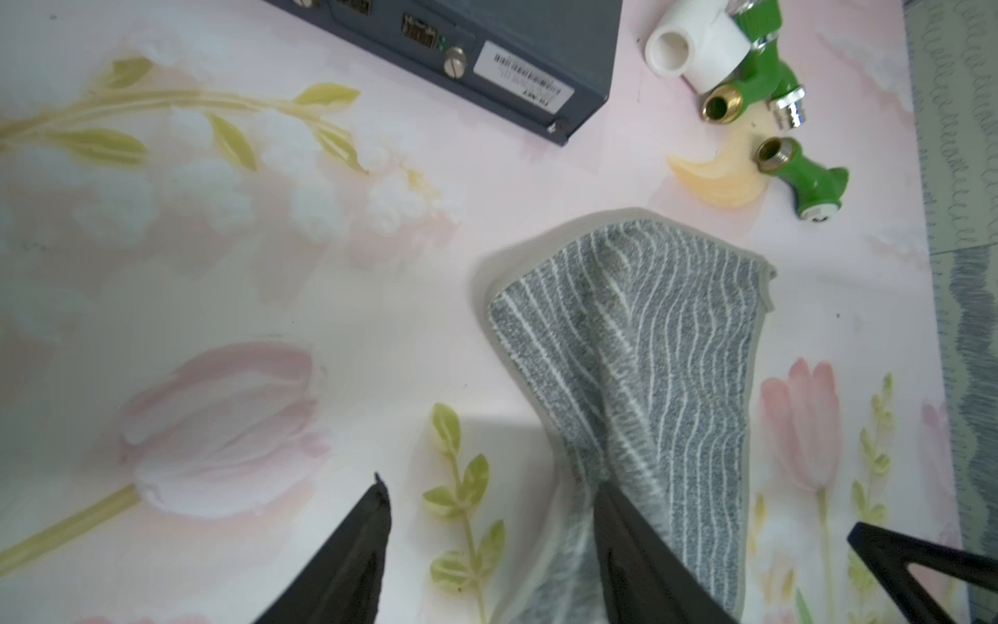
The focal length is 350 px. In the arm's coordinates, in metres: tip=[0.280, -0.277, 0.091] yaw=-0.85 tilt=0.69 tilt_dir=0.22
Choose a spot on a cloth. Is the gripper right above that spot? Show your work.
Cloth: pixel (629, 326)
Spot straight below the gripper: (434, 438)
Gap right in the picture ≈ 0.105 m
Gap up in the picture ≈ 0.051 m
Picture right, in the arm's axes = (cos(yaw), sin(yaw)) = (cos(-0.85), sin(-0.85)) = (0.660, -0.751)
Picture up, in the arm's axes = (-sin(yaw), cos(yaw)) = (0.751, 0.660)
Move = gap right × picture right + gap up × picture up = 0.105 × (0.660, -0.751) + 0.051 × (0.751, 0.660) = (0.108, -0.045) m
Target = tip + move = (0.280, -0.277) + (0.108, -0.045) = (0.388, -0.322) m
Distance to move = √(0.108² + (-0.045)²) = 0.117 m
Lined up (within 0.02 m)? 0.117 ≥ 0.02, so no
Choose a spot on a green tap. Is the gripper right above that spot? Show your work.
Green tap: pixel (819, 185)
Spot straight below the gripper: (434, 438)
Gap right in the picture ≈ 0.303 m
Gap up in the picture ≈ 0.160 m
Picture right, in the arm's axes = (cos(yaw), sin(yaw)) = (cos(-0.85), sin(-0.85)) = (0.660, -0.751)
Picture up, in the arm's axes = (-sin(yaw), cos(yaw)) = (0.751, 0.660)
Move = gap right × picture right + gap up × picture up = 0.303 × (0.660, -0.751) + 0.160 × (0.751, 0.660) = (0.320, -0.122) m
Target = tip + move = (0.280, -0.277) + (0.320, -0.122) = (0.600, -0.399) m
Distance to move = √(0.320² + (-0.122)²) = 0.342 m
Lined up (within 0.02 m)? 0.342 ≥ 0.02, so no
